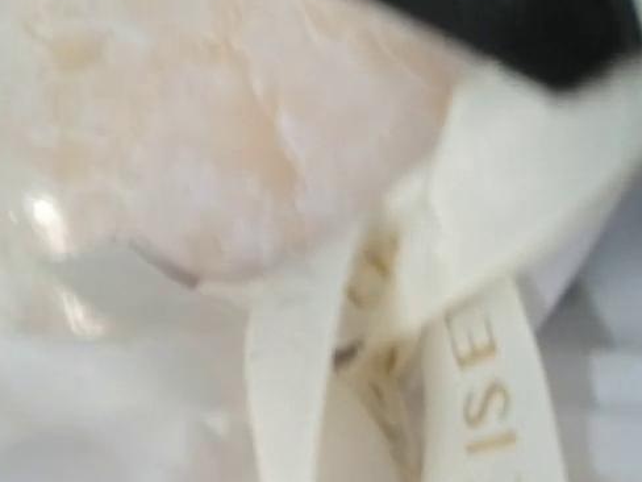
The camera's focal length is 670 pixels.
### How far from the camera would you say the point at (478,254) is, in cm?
11.2cm

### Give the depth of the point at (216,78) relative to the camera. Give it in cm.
19.3cm

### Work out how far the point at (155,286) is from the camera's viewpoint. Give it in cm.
18.1cm

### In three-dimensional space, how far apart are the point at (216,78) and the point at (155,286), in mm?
63mm

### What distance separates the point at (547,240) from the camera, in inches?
4.0in

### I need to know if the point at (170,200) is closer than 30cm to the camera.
Yep

